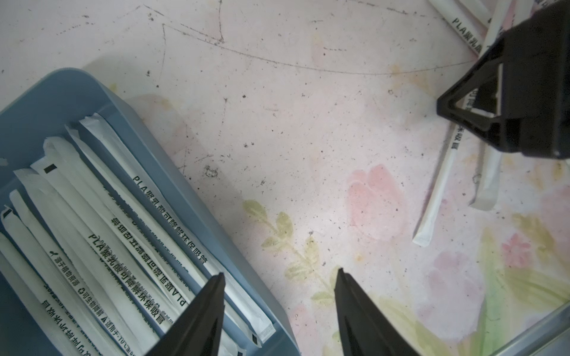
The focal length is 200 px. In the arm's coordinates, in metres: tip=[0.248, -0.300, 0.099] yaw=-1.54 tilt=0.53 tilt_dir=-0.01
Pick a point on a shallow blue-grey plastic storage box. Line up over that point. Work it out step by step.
Shallow blue-grey plastic storage box: at (68, 95)
Where the gripper would land: (280, 241)
Gap right in the image ≈ -0.160 m
Gap up in the image ≈ 0.110 m
Image right, in the arm's axes = (cos(yaw), sin(yaw)) = (cos(-1.54), sin(-1.54)) = (0.031, -1.000)
Image up, in the arm's axes = (-sin(yaw), cos(yaw)) = (1.000, 0.031)
Move = gap right * image right + gap up * image up = -0.160 * (0.031, -1.000) + 0.110 * (1.000, 0.031) = (0.105, 0.163) m
New position = tip + move = (0.248, -0.300) + (0.105, 0.163) = (0.353, -0.137) m
Length of the move = sqrt(0.105^2 + 0.163^2) = 0.194 m
Lined up before the move (within 0.02 m)? 0.194 >= 0.02, so no
